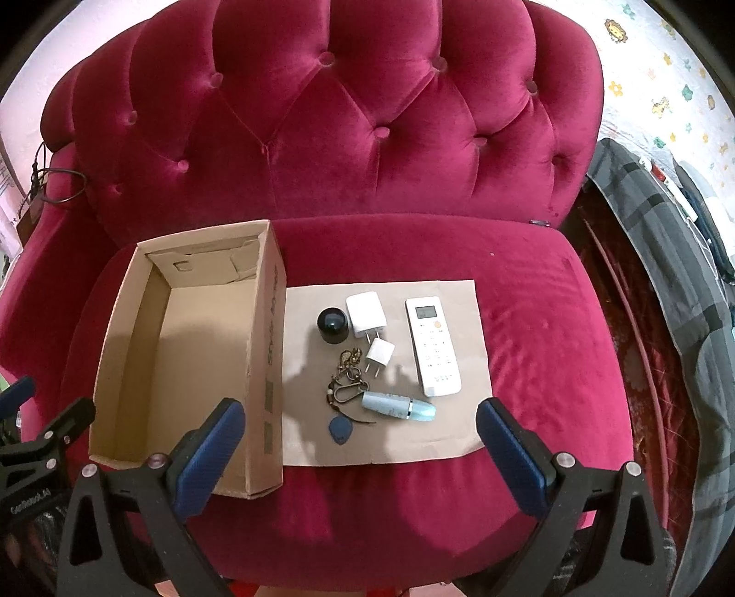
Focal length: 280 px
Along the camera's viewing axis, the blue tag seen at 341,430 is 309 mm out.
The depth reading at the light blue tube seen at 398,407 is 309 mm.
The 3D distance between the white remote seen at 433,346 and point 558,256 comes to 348 mm.
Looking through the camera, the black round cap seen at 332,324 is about 338 mm away.
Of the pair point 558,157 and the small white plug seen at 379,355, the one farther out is point 558,157.
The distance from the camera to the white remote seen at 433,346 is 349 mm.
